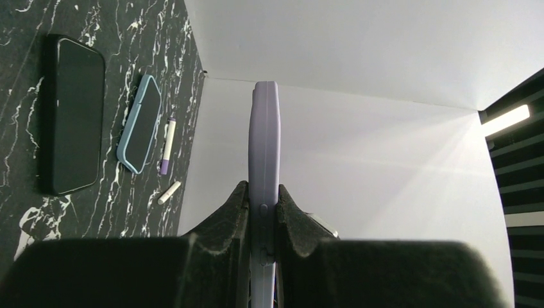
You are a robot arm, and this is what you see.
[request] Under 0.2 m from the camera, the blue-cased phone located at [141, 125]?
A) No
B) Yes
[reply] A
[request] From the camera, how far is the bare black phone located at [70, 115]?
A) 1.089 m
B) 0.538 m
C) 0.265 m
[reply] C
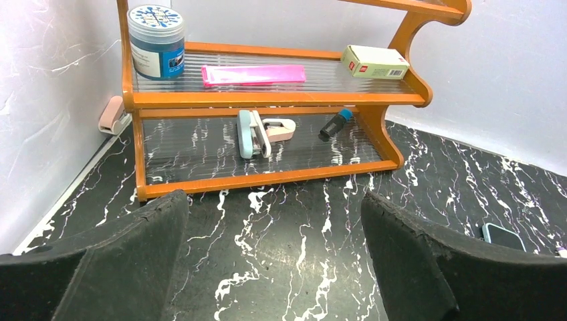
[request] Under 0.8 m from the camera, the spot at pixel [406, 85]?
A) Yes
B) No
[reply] A
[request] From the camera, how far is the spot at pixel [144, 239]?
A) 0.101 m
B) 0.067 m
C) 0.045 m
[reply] A
